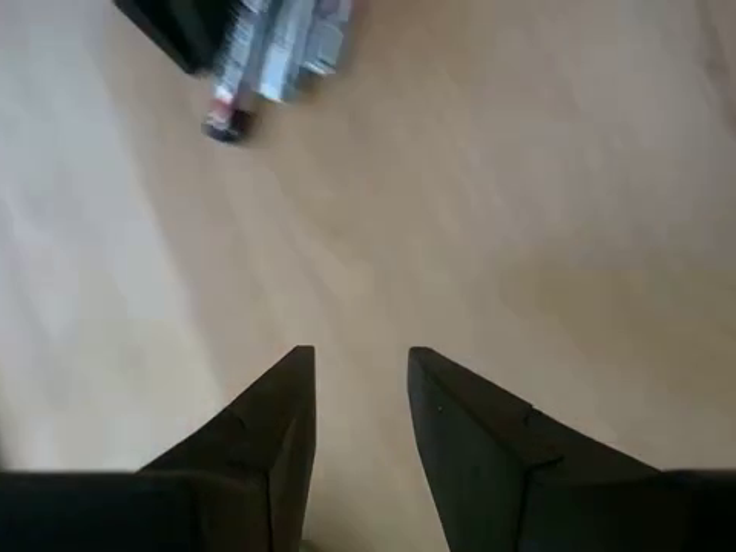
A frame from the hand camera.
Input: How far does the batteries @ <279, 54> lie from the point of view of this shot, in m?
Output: roughly 0.158 m
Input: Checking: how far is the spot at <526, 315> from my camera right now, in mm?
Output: roughly 133 mm
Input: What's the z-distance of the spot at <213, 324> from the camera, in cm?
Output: roughly 20.0 cm
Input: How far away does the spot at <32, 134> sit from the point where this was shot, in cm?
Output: roughly 25.9 cm
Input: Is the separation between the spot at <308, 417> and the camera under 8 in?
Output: yes
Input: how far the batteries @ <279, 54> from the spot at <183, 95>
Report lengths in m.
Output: roughly 0.054 m
